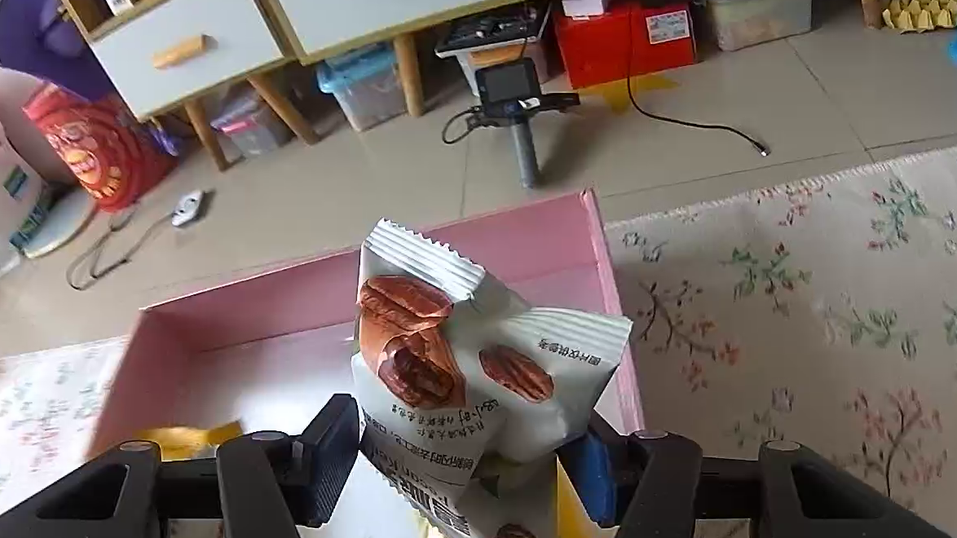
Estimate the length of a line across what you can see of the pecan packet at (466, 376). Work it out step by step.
Physical span ≈ 5.1 cm
Endpoints: (419, 510), (501, 281)
Span in the image = √((501 - 419)² + (510 - 281)²) = 243 px
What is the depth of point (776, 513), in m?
0.066
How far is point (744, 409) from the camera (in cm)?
21.2
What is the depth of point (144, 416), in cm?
28.5
